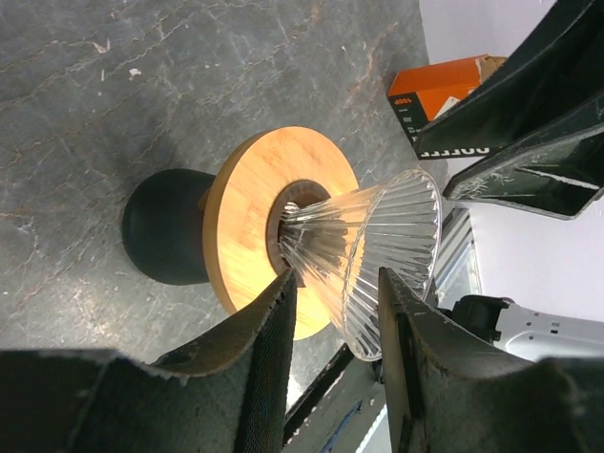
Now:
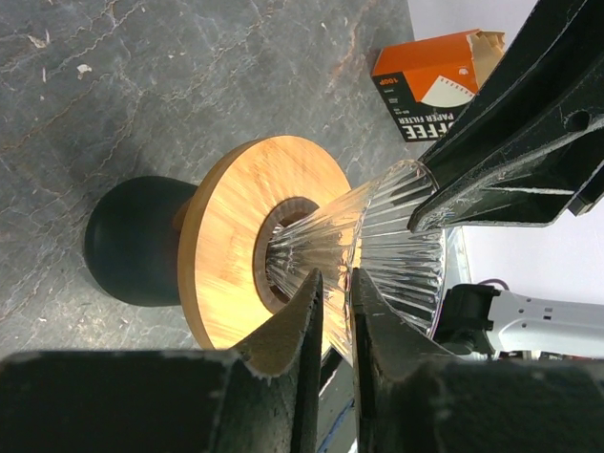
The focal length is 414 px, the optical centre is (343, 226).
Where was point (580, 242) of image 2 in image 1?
[591, 264]
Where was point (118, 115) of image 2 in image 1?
[160, 113]
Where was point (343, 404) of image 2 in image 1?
[350, 406]
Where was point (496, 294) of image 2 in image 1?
[505, 307]
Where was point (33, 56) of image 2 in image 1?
[96, 59]
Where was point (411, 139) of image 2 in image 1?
[424, 156]
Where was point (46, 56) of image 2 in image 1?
[105, 60]
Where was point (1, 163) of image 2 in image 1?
[62, 145]
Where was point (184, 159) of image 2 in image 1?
[213, 156]
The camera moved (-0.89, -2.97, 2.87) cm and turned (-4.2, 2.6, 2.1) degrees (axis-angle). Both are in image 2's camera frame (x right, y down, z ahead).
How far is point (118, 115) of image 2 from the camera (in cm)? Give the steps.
Same point in image 1: (160, 113)
Lens distortion: small
Without the rotation = (160, 113) rotated by (4.2, -2.6, -2.1) degrees = (128, 84)
Shift in y = 84 - 115 = -31 px
Pixels from centre = 84 - 226 = -142 px
Depth = (focal length · move down - pixels from centre · move ahead) / shift = (414 · (-2.97) - (-142) · 2.87) / (-31) = (-1229.58 - (-407.54)) / (-31) = -822.04 / (-31) = 26.5 cm
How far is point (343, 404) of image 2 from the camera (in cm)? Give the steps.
Same point in image 1: (350, 406)
Lens distortion: small
Without the rotation = (350, 406) rotated by (4.2, -2.6, -2.1) degrees = (337, 371)
Shift in y = 371 - 404 = -33 px
Pixels from centre = 371 - 226 = 145 px
Depth = (focal length · move down - pixels from centre · move ahead) / shift = (414 · (-2.97) - 145 · 2.87) / (-33) = (-1229.58 - 416.15) / (-33) = -1645.73 / (-33) = 49.9 cm
